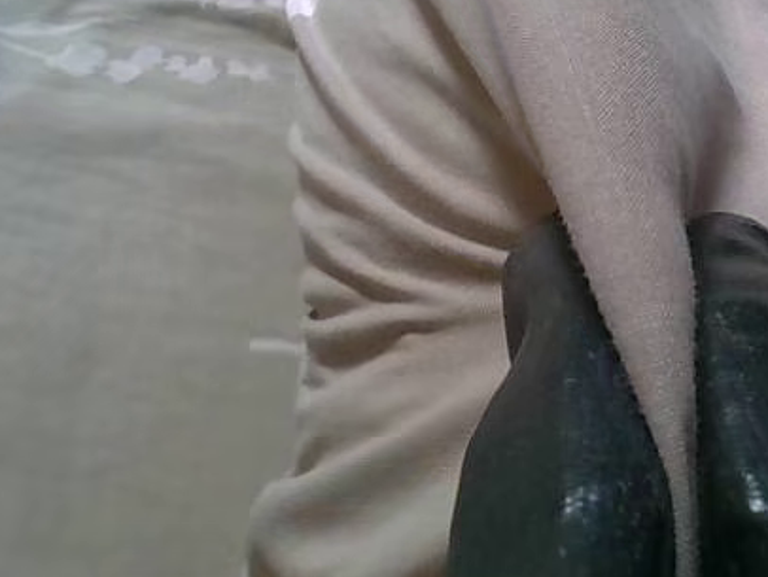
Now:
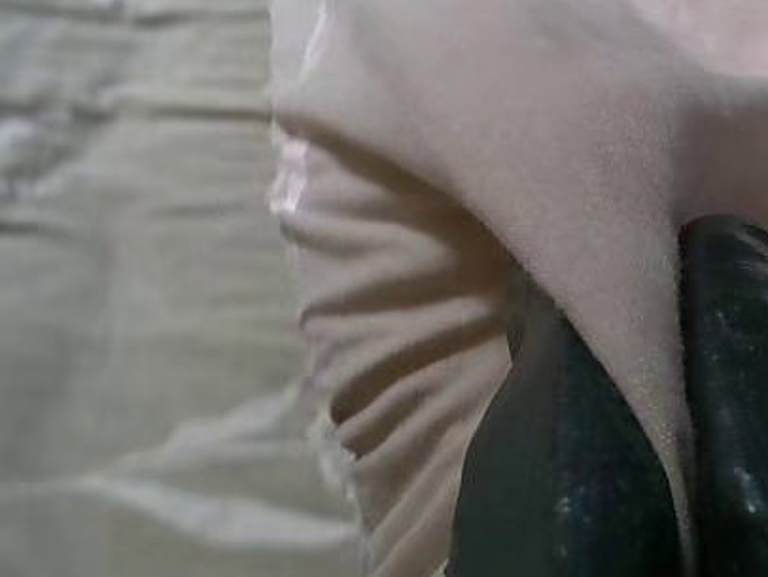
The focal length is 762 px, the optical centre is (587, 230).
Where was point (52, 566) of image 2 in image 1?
hidden
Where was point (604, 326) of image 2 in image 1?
moved
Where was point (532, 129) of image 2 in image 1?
moved
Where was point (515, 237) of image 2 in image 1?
moved
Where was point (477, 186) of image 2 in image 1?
moved
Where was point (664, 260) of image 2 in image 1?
moved
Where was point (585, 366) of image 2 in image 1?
on the gripper
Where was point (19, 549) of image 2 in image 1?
hidden
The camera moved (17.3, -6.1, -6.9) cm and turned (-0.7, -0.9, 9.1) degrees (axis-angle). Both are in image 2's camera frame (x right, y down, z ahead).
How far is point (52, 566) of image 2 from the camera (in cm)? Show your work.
In image 1: hidden, so can't triangulate
Depth ≈ 19.5 cm
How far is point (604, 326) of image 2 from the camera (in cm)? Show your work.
In image 1: it moved, so can't triangulate
Depth ≈ 6.4 cm
